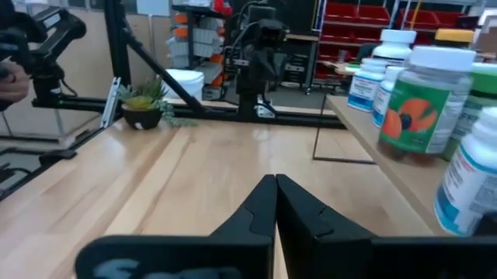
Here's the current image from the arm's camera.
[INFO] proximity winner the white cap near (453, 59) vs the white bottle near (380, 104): white cap
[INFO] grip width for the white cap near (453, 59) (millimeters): 20
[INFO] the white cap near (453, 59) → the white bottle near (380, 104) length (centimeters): 13
